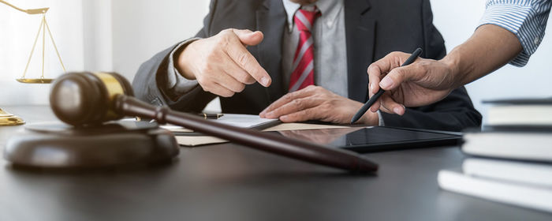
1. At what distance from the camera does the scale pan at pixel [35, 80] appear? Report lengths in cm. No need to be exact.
85cm
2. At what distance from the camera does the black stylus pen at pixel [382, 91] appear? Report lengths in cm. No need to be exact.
68cm
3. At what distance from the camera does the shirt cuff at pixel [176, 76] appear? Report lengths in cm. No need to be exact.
89cm
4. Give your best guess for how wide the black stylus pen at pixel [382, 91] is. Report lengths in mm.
8mm
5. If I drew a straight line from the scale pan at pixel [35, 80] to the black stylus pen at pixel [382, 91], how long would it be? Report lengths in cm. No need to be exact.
59cm
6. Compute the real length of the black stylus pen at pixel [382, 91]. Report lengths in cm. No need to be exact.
14cm
